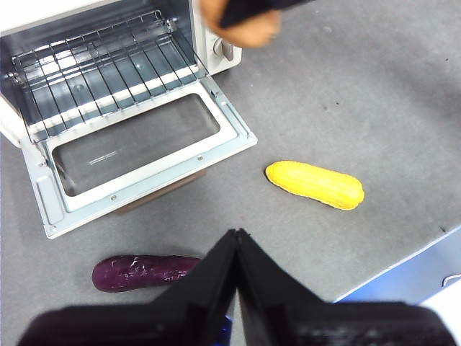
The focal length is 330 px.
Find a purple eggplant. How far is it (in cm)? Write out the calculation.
Pixel: (140, 272)
Edge pixels: (145, 255), (147, 287)
Apparent size = √((147 - 145)² + (287 - 255)²) = 32 px
Actual size ≈ 3.6 cm
Distance from the camera = focal length · actual size / apparent size = 330 · 3.6 / 32 = 37.1 cm
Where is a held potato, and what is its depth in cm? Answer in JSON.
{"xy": [245, 24], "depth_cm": 24.6}
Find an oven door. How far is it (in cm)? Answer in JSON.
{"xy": [137, 140], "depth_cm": 51.6}
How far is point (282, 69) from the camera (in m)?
0.591
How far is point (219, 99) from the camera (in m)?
0.497
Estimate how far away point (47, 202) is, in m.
0.408
